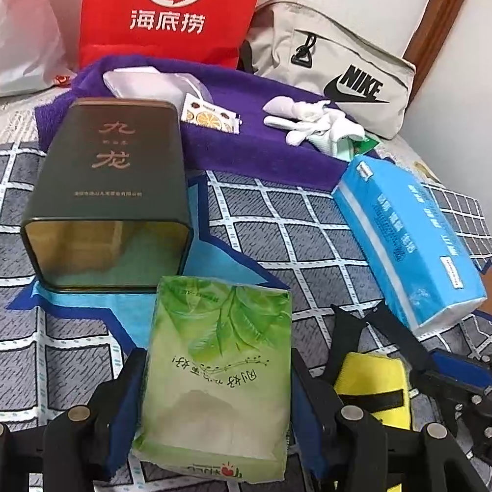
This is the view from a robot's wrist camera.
Would you mind estimating how wide the green tissue pack is? In centimetres, please.
The width across the green tissue pack works out to 5.1cm.

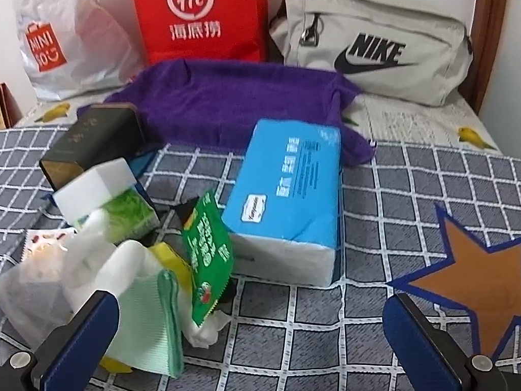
Would you mind estimating how wide the blue tissue pack is? In centimetres, please.
The width across the blue tissue pack works out to 8.4cm.

